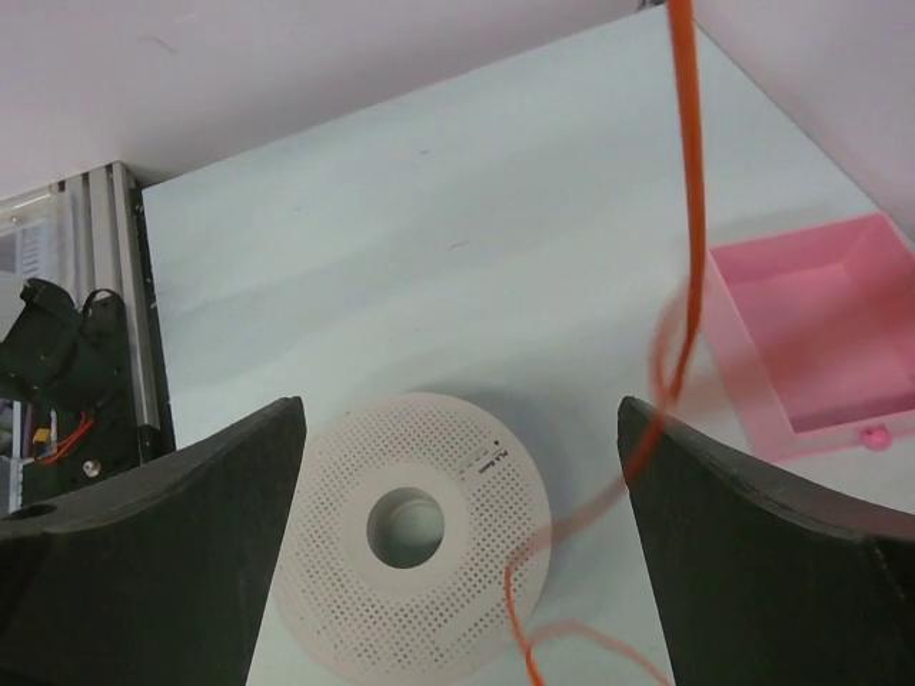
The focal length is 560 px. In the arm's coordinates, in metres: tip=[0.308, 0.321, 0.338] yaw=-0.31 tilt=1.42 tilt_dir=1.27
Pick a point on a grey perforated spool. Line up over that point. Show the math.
Grey perforated spool: at (382, 625)
Going straight down, the gripper lands at: (497, 564)
Offset right in the image ≈ -0.075 m
Offset up in the image ≈ -0.035 m
Image right, in the arm's axes = (cos(yaw), sin(yaw)) = (cos(-0.31), sin(-0.31)) = (0.952, -0.305)
Image up, in the arm's axes = (-sin(yaw), cos(yaw)) = (0.305, 0.952)
Move = offset right · image right + offset up · image up = -0.075 · (0.952, -0.305) + (-0.035) · (0.305, 0.952) = (-0.082, -0.010) m
Target = tip + move = (0.308, 0.321) + (-0.082, -0.010) = (0.226, 0.311) m
Length of the move = √((-0.082)² + (-0.010)²) = 0.083 m
Lined up before the move (within 0.02 m)? 0.083 ≥ 0.02, so no
